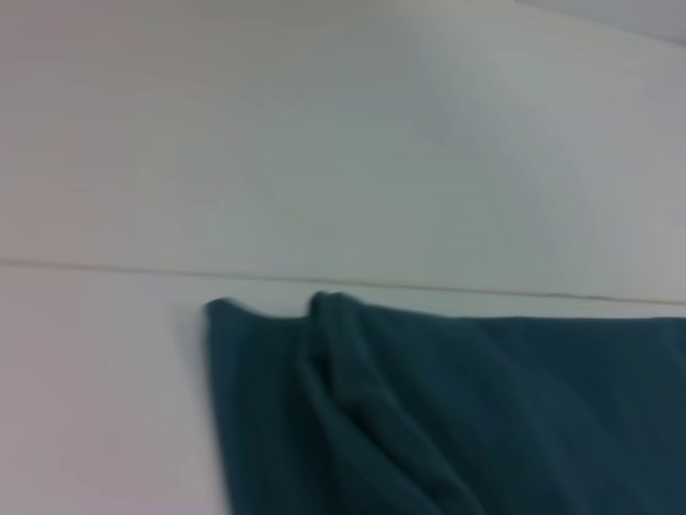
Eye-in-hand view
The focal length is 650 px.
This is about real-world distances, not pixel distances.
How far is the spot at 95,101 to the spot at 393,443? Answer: 10.9 in
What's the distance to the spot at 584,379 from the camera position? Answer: 13.2 in
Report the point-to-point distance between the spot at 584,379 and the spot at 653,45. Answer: 31.1 in
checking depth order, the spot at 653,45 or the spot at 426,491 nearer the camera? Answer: the spot at 426,491
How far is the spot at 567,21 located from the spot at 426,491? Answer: 32.3 in
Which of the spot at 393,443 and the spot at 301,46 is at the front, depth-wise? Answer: the spot at 393,443
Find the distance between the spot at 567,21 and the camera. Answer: 35.5 in
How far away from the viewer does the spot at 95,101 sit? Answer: 15.8 in
